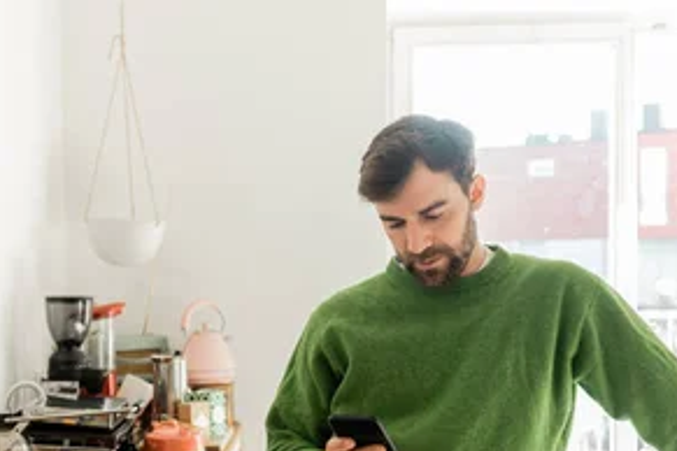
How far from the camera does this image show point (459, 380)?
1.58 metres

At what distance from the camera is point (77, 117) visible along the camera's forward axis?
3329 millimetres

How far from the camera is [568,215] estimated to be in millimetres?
3715

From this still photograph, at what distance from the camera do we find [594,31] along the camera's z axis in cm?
371

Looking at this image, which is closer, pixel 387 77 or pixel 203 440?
pixel 203 440

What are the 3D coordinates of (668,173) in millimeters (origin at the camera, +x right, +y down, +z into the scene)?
(1119, -172, 3735)

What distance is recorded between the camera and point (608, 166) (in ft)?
12.2

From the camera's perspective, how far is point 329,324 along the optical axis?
1.69 meters

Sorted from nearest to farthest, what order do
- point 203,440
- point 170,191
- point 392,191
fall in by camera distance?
point 392,191 < point 203,440 < point 170,191

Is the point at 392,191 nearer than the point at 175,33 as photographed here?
Yes

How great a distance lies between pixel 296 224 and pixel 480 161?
72 centimetres

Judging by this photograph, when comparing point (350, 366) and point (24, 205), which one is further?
point (24, 205)

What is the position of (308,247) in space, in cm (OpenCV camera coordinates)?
(-10, 7, 331)

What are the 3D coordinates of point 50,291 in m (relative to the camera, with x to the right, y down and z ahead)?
(-0.88, 0.20, 3.15)

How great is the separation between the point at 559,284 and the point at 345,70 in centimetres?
185

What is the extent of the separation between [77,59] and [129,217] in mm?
531

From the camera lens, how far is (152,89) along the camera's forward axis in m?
3.33

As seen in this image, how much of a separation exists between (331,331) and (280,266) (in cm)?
163

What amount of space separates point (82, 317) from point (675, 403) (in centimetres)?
169

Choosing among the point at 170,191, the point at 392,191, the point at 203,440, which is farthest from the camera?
the point at 170,191

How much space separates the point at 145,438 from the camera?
2527 millimetres

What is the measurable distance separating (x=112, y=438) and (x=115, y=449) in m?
0.03

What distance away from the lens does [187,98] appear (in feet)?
10.9
